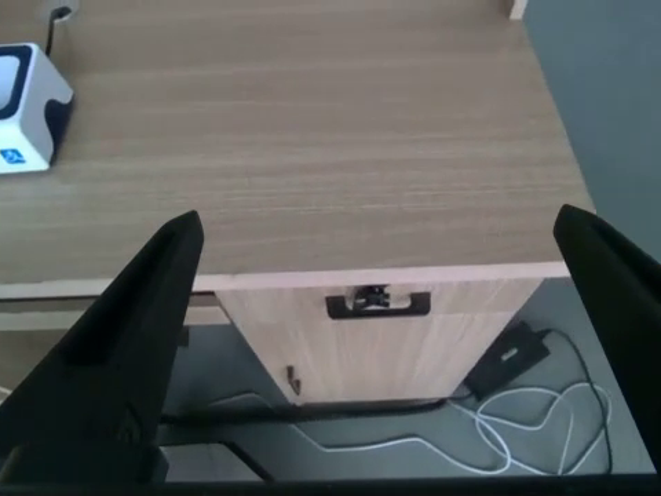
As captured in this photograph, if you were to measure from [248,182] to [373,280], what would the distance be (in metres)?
0.152

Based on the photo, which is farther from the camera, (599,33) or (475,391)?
(599,33)

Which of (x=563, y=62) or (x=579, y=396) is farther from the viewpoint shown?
(x=563, y=62)

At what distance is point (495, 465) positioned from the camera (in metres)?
0.961

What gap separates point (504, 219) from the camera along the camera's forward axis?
403 millimetres

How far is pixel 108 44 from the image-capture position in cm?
55.9

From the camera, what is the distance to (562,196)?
41.6cm

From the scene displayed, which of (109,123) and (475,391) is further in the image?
(475,391)

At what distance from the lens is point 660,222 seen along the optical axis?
4.093ft

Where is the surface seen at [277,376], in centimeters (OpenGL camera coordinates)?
(-8.6, -21.0, -74.1)

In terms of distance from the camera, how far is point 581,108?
149.8 centimetres

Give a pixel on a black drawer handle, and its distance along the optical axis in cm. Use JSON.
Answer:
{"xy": [378, 299], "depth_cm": 43.1}

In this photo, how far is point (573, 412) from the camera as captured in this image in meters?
1.002

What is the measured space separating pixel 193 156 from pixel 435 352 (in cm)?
42.1

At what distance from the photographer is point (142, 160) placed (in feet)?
1.489

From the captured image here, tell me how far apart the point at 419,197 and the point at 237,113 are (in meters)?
0.214

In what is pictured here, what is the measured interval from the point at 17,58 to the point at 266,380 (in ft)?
2.643

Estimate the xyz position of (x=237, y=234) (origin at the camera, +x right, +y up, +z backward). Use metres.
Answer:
(-0.082, 0.012, -0.403)
